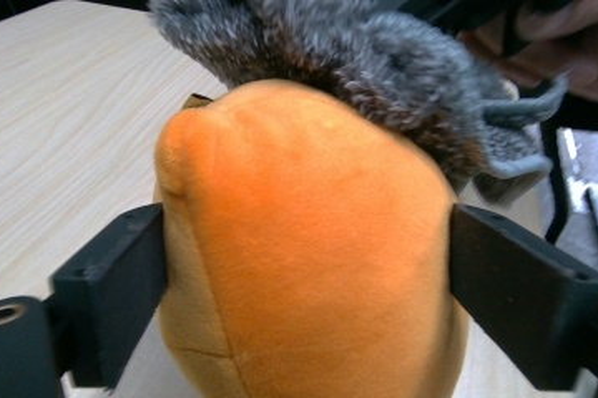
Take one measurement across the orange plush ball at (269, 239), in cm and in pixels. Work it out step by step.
Actual size: about 6.9 cm
Opposite edges: (166, 239), (447, 239)
Apparent size = 447 - 166 = 281 px
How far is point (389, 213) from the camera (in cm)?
8.5
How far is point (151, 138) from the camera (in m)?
0.284
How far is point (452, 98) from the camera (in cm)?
10.0
